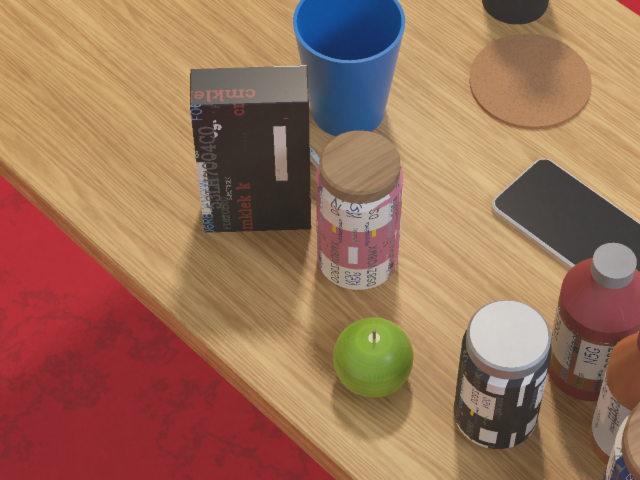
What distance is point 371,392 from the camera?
3.898ft

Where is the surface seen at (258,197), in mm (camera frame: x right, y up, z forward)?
(-48, 33, 1267)

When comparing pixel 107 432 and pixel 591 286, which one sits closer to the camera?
pixel 591 286

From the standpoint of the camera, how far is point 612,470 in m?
1.063

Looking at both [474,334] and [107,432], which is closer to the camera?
[474,334]

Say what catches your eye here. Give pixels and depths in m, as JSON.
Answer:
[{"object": "jar", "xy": [358, 209], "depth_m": 1.180}, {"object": "box", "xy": [252, 147], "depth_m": 1.215}]

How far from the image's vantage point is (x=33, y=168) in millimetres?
1343

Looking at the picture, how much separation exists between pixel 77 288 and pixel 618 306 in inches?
42.44

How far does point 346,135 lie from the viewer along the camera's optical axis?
1.196 metres

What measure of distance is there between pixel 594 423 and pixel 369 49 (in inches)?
14.98

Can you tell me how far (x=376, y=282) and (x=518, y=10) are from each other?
0.310 meters

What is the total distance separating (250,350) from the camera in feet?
4.072

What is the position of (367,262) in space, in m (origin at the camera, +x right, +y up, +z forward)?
(0.036, -0.017, 1.235)

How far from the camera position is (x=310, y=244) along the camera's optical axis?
1.298 meters

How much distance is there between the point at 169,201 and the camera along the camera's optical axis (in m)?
1.323

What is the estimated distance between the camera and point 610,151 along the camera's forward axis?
135.0cm

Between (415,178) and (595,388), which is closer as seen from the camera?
(595,388)

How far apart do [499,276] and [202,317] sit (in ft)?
0.777
